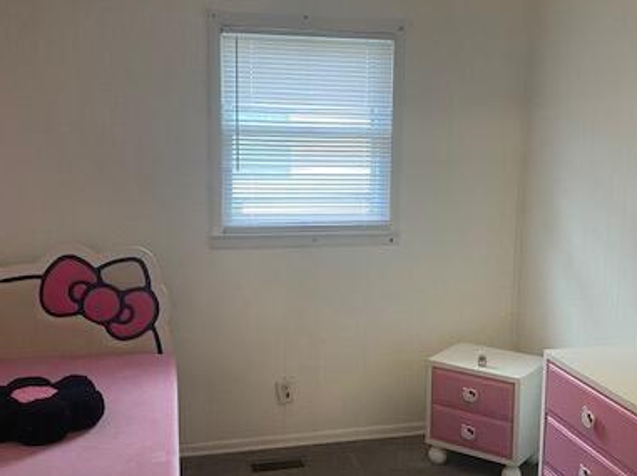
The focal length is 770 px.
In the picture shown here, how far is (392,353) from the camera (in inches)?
148

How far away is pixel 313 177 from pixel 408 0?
0.93 meters

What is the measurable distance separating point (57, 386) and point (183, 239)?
3.21 ft

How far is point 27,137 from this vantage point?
328cm

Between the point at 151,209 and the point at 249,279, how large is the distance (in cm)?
54

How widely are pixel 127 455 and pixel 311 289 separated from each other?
4.93 ft

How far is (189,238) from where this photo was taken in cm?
347

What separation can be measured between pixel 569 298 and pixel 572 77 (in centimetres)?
97

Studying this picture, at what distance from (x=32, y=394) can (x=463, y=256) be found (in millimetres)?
2082

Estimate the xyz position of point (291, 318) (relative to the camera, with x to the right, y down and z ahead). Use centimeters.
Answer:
(-12, 37, 363)

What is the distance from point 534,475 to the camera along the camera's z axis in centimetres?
337

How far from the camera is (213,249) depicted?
3.50 metres

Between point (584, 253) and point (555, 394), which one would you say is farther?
point (584, 253)

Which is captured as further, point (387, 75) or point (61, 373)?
point (387, 75)

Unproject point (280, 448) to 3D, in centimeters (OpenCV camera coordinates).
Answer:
(-18, 99, 366)

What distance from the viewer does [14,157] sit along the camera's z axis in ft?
10.8

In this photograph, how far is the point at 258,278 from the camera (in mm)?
3568

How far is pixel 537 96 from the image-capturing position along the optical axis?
11.9 ft

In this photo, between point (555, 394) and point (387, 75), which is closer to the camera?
point (555, 394)

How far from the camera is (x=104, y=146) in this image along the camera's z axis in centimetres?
334

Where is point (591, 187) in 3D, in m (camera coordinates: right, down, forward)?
(1.15, -0.21, 3.19)
